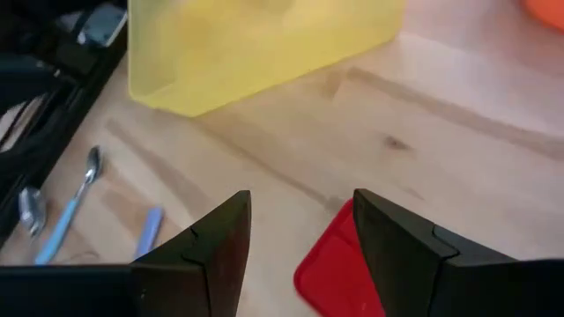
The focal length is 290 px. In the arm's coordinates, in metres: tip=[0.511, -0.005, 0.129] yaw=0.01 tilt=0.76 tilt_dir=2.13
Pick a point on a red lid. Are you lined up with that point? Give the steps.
Red lid: pixel (339, 265)
Spot straight below the gripper: (343, 214)
Gap right in the image ≈ -0.003 m
Gap up in the image ≈ -0.026 m
Image right, in the arm's axes = (cos(yaw), sin(yaw)) = (cos(0.01), sin(0.01)) = (1.000, 0.010)
Image up, in the arm's axes = (-sin(yaw), cos(yaw)) = (-0.010, 1.000)
Move = gap right × image right + gap up × image up = -0.003 × (1.000, 0.010) + (-0.026) × (-0.010, 1.000) = (-0.003, -0.026) m
Target = tip + move = (0.511, -0.005) + (-0.003, -0.026) = (0.508, -0.031) m
Length of the move = √((-0.003)² + (-0.026)²) = 0.026 m
Lined up (within 0.02 m)? 0.026 ≥ 0.02, so no
